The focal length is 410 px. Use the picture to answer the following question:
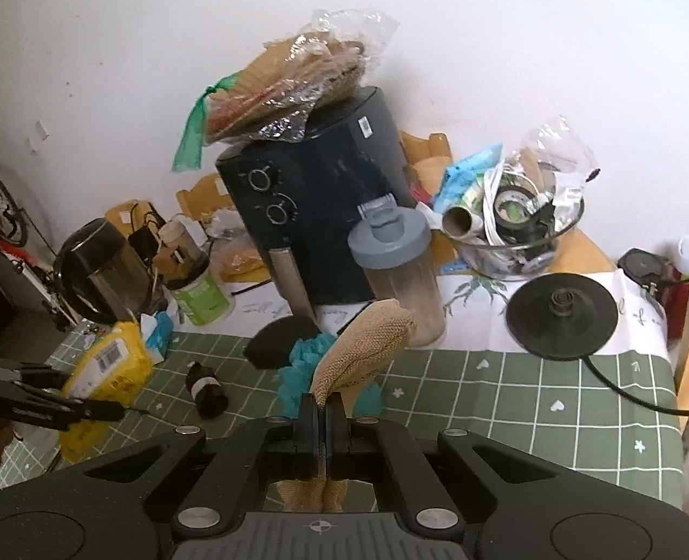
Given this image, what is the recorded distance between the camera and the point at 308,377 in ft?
1.26

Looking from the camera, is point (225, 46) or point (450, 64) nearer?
point (450, 64)

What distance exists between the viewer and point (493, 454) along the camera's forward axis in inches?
3.32

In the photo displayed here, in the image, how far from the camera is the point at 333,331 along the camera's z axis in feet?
1.90

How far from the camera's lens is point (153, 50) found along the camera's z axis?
85.1 centimetres

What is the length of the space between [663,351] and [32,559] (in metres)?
0.53

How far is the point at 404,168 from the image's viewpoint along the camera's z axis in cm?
58.9

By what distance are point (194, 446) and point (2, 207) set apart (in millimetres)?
2392

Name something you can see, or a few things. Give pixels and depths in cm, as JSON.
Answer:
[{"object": "burlap pouch", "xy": [364, 346], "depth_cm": 13.5}]

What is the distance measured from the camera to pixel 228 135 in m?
0.45

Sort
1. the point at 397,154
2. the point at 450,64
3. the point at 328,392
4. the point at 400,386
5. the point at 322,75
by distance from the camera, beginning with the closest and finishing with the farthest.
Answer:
the point at 328,392, the point at 322,75, the point at 400,386, the point at 397,154, the point at 450,64

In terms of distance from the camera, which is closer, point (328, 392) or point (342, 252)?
point (328, 392)

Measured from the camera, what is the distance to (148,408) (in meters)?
0.59

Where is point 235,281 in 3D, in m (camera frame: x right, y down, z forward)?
(-0.222, 0.002, 0.811)

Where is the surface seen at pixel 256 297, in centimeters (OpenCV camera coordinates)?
(-16.0, 3.2, 73.4)

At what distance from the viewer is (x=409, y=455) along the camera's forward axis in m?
0.08

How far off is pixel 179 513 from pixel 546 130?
616 millimetres

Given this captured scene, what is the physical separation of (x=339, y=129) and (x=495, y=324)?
12.06 inches
